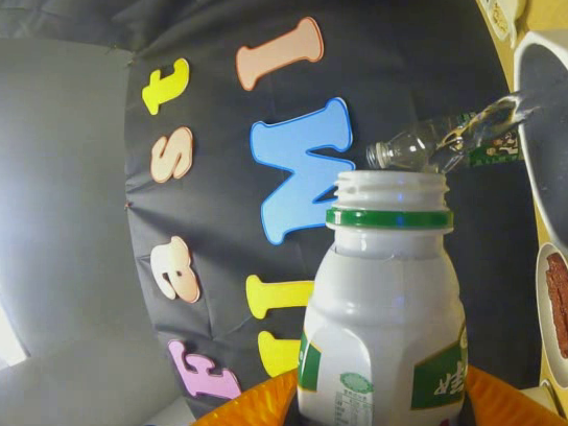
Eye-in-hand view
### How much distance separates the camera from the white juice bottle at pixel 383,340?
Maybe 8.1 centimeters.

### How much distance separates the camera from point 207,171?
Maybe 103.2 centimeters.

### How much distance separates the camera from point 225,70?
Maybe 100.3 centimeters.

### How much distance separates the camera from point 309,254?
Maybe 83.8 centimeters.

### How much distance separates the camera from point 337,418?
Maybe 8.7 centimeters.

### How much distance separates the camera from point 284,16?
Maybe 87.2 centimeters.

